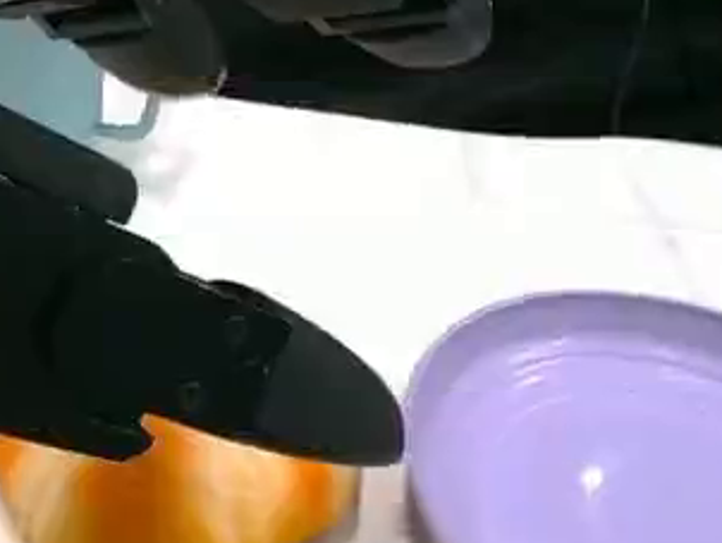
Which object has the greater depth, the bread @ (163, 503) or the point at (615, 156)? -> point at (615, 156)
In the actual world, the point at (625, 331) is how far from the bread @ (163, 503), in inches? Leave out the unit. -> 8
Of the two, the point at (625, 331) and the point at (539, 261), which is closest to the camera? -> point at (625, 331)
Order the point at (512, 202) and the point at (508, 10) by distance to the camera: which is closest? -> point at (512, 202)
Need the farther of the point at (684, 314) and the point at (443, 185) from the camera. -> point at (443, 185)
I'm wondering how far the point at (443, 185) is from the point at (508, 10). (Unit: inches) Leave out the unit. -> 14
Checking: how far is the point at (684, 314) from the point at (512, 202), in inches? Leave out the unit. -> 6
